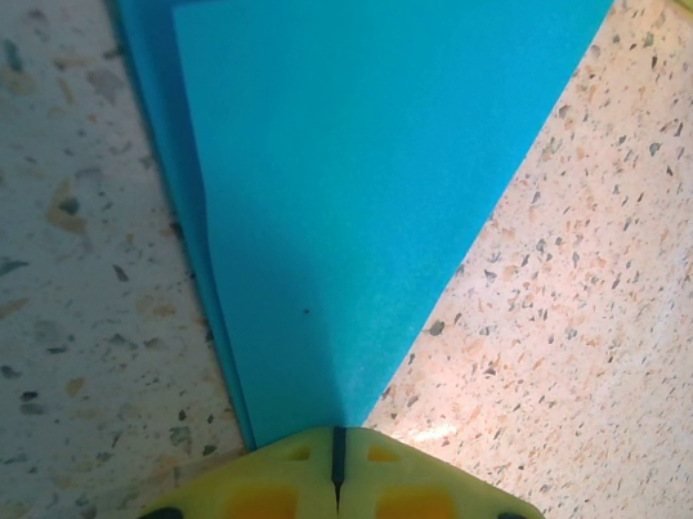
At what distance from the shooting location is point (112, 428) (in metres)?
0.068

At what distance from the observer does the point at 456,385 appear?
0.358 ft

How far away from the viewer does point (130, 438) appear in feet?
0.230

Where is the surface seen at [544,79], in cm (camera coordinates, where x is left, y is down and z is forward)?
(-3.6, -3.2, 9.1)

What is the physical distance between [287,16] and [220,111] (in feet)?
0.047

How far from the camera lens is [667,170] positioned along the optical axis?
0.418ft

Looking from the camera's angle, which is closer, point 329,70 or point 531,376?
point 329,70

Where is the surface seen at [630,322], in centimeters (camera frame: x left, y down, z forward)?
(-8.2, 1.8, 14.5)

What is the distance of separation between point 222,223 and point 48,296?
0.074ft

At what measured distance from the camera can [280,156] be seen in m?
0.067

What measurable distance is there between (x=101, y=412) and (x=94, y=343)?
1.1cm

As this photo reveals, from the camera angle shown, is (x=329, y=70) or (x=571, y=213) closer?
(x=329, y=70)

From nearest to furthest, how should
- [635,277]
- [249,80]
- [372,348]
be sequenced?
[249,80] → [372,348] → [635,277]

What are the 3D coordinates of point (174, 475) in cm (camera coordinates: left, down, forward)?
(2.7, 3.4, 7.7)

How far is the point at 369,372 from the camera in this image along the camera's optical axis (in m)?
0.091

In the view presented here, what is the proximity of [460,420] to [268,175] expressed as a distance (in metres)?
0.077

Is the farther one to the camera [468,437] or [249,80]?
[468,437]

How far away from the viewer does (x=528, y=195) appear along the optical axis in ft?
0.330

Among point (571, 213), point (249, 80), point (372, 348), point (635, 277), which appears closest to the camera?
point (249, 80)

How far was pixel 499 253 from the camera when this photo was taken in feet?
0.333

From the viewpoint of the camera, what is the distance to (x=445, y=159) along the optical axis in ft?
0.275

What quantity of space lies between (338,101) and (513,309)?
0.065 metres

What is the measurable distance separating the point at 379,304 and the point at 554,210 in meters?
0.047
